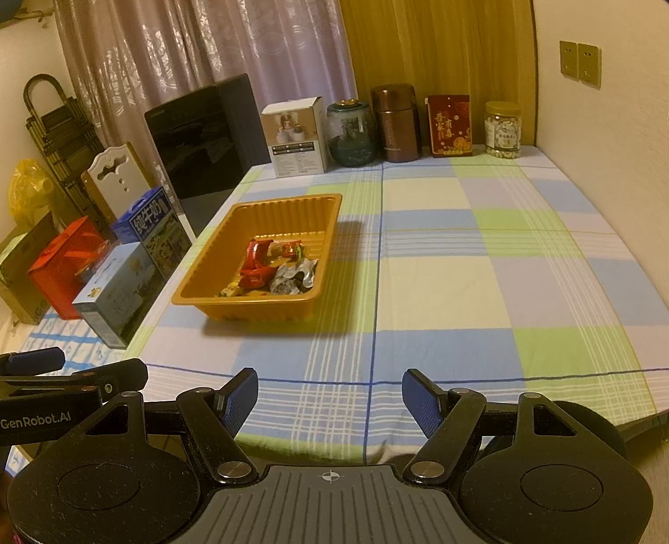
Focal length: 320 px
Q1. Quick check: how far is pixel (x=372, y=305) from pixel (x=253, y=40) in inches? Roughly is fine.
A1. 64

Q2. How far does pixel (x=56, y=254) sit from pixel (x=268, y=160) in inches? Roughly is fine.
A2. 36

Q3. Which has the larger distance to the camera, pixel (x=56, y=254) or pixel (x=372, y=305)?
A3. pixel (x=56, y=254)

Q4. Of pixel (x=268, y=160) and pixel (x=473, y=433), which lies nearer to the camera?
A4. pixel (x=473, y=433)

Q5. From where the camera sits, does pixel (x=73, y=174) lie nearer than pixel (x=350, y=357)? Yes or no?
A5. No.

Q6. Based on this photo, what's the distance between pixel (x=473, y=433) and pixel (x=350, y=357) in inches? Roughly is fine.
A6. 13

